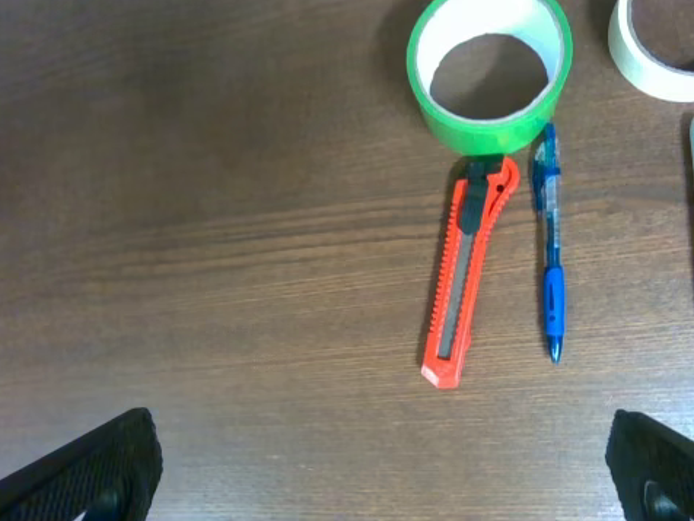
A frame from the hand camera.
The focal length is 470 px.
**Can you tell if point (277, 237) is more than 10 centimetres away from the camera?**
Yep.

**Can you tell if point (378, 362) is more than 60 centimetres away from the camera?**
Nope.

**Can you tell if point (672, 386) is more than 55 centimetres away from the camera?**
Nope.

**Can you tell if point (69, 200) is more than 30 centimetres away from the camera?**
Yep.

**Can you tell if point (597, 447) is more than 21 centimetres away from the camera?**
Yep.

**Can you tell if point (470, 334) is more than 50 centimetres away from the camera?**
Nope.

